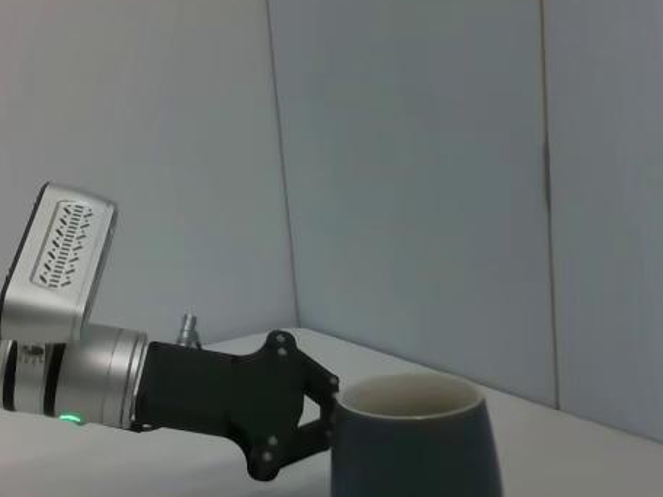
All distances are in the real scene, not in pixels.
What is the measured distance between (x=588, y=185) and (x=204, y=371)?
30.9 centimetres

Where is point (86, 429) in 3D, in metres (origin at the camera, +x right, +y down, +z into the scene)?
(-0.199, 0.147, 0.710)

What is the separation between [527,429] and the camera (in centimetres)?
65.6

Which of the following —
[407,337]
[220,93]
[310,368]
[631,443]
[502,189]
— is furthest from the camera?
[220,93]

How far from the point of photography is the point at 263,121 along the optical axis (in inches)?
38.61

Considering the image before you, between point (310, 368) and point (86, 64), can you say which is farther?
point (86, 64)

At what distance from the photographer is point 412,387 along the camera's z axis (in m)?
0.517

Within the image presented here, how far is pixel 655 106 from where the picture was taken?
0.582 m

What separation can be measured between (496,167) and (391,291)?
0.192 metres

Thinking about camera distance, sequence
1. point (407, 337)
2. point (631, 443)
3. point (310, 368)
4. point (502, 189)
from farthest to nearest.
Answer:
point (407, 337), point (502, 189), point (631, 443), point (310, 368)

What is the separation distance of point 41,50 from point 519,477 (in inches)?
23.60

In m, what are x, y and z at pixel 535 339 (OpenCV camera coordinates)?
(0.159, 0.071, 0.701)

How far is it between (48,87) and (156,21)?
0.134m

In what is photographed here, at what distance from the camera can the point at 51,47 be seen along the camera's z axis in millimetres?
860

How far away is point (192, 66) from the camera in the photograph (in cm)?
93.4

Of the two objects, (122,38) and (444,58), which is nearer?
(444,58)

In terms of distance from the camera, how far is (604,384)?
25.63 inches

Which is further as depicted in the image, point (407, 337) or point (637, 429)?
point (407, 337)

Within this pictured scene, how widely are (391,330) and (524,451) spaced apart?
260 millimetres

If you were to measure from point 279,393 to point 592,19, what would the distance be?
0.334 meters

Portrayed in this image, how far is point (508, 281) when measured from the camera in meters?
0.717

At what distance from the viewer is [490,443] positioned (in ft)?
1.560

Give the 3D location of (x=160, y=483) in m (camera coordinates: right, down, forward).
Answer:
(-0.116, 0.159, 0.596)
